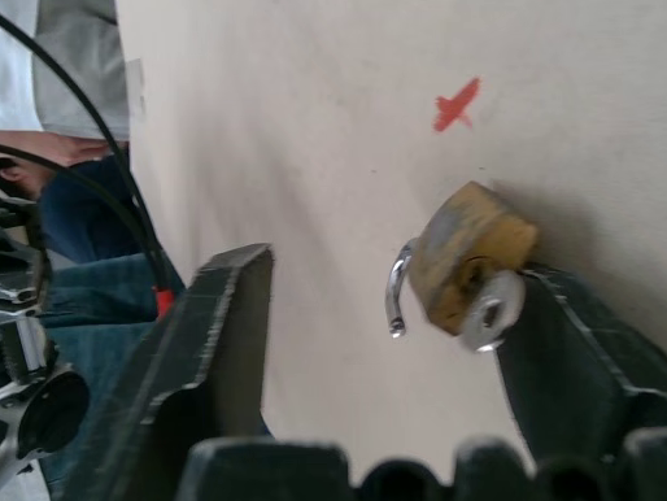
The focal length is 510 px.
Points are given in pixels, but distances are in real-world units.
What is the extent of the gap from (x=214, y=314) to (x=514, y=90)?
0.070 metres

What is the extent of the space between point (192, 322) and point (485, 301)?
0.049 m

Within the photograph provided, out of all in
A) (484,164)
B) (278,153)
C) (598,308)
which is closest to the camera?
(598,308)

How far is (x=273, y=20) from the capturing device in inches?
7.34

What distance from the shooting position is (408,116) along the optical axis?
0.416ft

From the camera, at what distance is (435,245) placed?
3.89 inches

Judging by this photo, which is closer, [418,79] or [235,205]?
[418,79]

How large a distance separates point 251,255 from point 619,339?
6.2 cm

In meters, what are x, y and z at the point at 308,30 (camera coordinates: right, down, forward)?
(-0.008, -0.072, 0.165)

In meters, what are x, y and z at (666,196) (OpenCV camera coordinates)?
(0.051, -0.008, 0.076)

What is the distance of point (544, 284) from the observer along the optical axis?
0.274 ft

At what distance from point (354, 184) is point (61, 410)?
1.028 feet

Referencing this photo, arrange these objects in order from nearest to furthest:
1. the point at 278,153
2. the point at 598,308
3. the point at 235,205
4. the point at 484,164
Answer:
1. the point at 598,308
2. the point at 484,164
3. the point at 278,153
4. the point at 235,205

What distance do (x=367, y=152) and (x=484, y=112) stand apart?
0.150ft

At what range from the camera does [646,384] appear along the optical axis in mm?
65

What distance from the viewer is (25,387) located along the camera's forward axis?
1.123 feet

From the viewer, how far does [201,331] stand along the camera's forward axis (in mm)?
68

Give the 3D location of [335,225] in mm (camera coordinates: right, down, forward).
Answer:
(1, -8, 170)

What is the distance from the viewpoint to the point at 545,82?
0.091 meters

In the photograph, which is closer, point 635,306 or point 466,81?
point 635,306

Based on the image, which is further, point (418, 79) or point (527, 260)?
point (418, 79)

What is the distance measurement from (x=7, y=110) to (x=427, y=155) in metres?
0.833

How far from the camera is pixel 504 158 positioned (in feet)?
0.337
